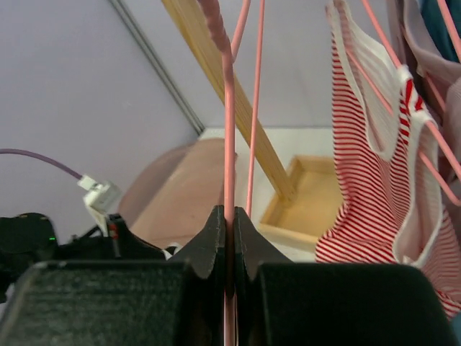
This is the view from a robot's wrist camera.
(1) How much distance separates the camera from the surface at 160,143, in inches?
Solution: Roughly 41.1 inches.
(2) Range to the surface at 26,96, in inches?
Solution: Close to 27.8 inches.
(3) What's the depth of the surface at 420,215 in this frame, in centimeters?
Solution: It's about 27.1 centimeters away.
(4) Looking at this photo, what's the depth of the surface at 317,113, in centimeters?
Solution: I'd estimate 83.1 centimeters.
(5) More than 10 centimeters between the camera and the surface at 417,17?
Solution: Yes.
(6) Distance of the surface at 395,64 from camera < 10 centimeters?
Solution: No.
